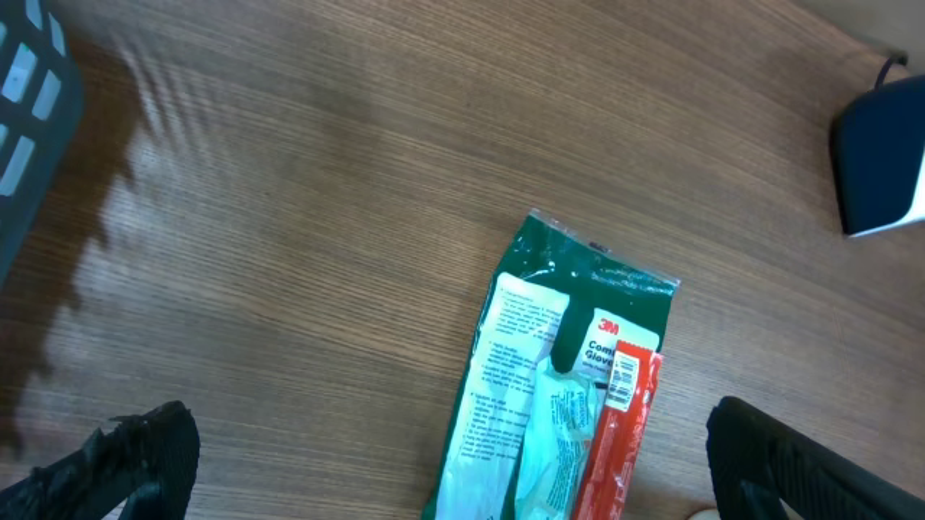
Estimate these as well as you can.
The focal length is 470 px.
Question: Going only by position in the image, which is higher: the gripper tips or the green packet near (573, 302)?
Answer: the green packet near (573, 302)

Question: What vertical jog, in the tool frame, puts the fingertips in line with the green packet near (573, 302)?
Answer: down 3.6 inches

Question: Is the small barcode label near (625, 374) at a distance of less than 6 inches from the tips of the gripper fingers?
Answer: no

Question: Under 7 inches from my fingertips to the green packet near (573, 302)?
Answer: no

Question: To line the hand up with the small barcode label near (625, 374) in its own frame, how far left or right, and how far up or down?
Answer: right 3.8 inches, then down 4.4 inches

